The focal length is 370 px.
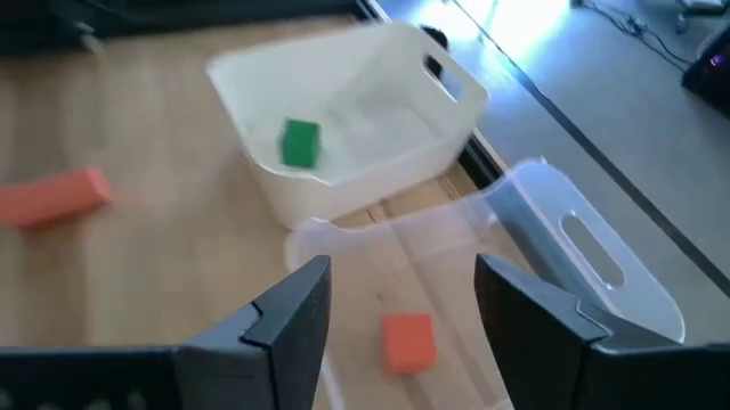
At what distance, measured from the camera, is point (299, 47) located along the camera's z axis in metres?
0.336

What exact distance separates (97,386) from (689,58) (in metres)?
3.337

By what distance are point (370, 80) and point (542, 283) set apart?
0.369 meters

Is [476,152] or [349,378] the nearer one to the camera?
[349,378]

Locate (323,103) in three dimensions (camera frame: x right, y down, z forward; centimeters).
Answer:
(-5.1, -11.1, 39.6)

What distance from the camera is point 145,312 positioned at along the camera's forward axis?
25.3 centimetres

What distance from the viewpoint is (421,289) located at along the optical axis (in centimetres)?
28.8

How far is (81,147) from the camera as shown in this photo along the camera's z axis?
0.328m

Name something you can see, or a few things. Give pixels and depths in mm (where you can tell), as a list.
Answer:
- red cube (407, 339): 230 mm
- clear bin (537, 245)

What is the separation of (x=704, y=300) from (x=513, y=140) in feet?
3.144

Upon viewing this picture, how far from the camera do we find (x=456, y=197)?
1.147 feet

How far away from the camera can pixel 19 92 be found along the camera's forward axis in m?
0.357

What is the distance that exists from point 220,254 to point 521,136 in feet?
5.799

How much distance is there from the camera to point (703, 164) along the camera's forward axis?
184.9cm

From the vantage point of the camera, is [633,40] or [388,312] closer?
[388,312]

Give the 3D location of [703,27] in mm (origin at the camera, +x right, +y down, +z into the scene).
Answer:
(2330, -1254, 2574)

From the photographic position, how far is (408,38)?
0.371m

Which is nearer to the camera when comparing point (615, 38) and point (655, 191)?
point (655, 191)
